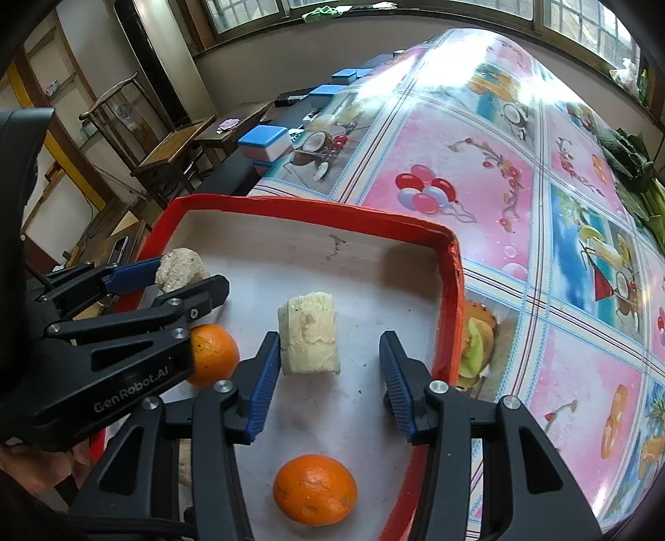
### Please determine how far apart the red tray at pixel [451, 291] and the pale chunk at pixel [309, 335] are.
It's about 2.8 inches.

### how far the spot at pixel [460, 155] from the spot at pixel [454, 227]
Approximately 2.6 inches.

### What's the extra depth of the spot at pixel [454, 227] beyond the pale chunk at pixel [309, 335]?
The spot at pixel [454, 227] is farther by 2.2 inches.

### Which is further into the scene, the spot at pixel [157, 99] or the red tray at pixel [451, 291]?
The spot at pixel [157, 99], it's more distant.

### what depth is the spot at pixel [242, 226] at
About 6.9 inches from the camera.

